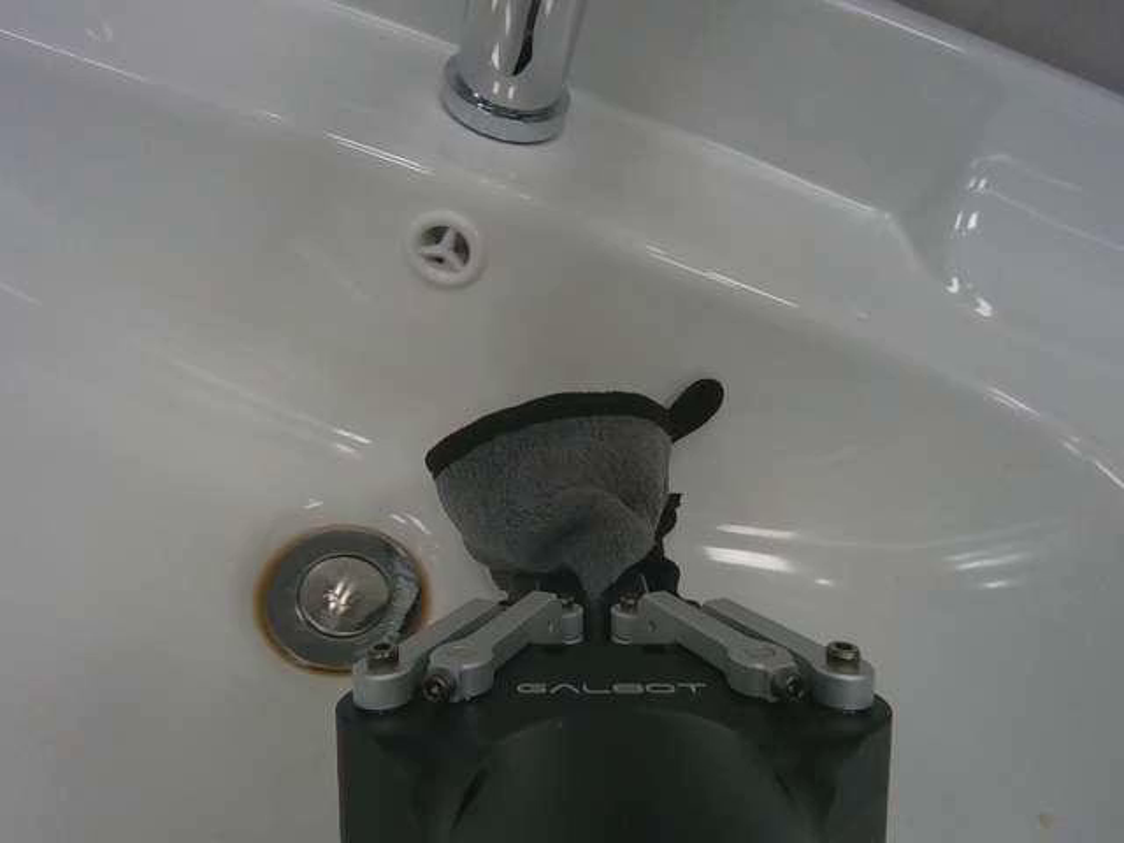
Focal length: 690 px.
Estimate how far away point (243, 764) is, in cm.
21.6
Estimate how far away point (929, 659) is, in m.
0.26
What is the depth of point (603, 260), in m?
0.24
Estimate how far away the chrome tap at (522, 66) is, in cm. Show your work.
Actual size: about 4.3 cm
Edge pixels: (453, 53), (567, 75)
Size in pixels = sqrt((567 - 453)^2 + (75 - 53)^2) = 116 px
Depth = focal length * actual size / size in pixels = 690 * 4.3 / 116 = 25.6 cm
